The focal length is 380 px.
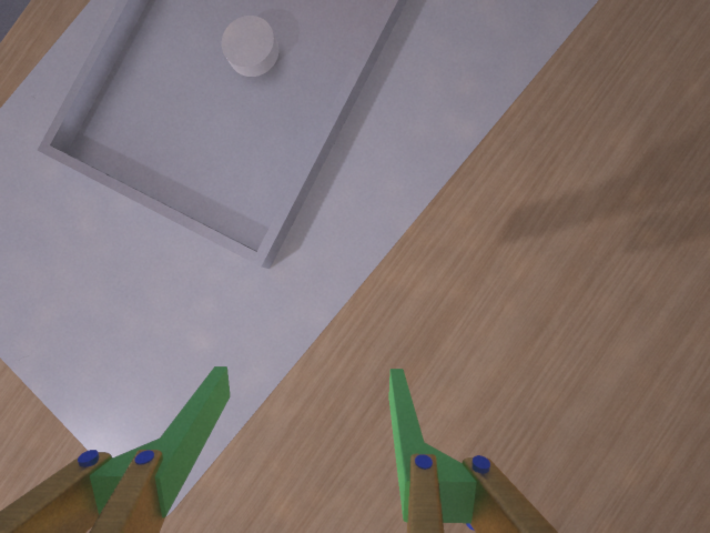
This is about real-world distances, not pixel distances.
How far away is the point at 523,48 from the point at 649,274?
16.1 centimetres

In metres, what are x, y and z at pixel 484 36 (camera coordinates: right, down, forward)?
(0.084, -0.150, 0.250)

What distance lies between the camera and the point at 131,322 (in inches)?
10.15

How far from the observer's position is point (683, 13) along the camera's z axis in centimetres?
23.8

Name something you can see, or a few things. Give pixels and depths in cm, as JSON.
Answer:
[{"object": "cap", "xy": [250, 46], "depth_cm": 25.1}, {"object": "tray", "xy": [216, 117], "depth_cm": 26.1}]

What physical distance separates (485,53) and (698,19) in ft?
0.423

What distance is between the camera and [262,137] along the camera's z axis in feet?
0.842

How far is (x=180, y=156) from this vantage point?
26.2cm

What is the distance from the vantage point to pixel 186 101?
0.265 metres

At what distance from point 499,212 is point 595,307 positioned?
7.9cm

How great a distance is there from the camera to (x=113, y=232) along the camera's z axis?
0.265 m

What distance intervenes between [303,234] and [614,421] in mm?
216

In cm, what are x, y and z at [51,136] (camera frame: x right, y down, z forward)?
(-20.4, -8.8, 25.8)

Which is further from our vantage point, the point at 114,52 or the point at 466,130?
the point at 114,52

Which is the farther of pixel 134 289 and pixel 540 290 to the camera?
pixel 134 289

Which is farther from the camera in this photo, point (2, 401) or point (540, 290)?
point (2, 401)

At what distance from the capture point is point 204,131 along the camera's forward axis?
0.261 m

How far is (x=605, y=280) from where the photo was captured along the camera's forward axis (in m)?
0.229
